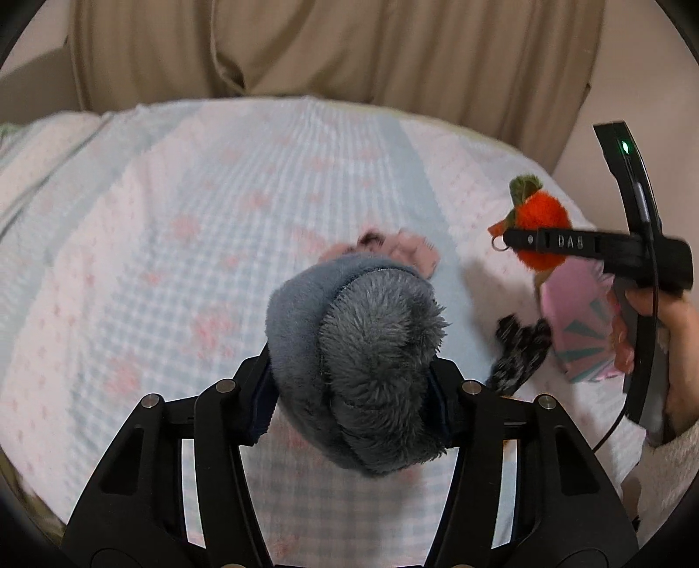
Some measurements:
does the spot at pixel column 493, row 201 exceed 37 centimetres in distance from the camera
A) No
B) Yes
B)
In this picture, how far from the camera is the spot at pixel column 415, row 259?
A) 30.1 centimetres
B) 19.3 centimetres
A)
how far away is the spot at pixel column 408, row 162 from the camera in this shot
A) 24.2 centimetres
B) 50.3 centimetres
B)
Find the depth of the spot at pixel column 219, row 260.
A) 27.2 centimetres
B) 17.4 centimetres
A)
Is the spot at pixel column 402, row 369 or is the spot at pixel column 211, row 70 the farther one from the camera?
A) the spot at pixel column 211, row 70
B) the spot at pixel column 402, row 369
A)
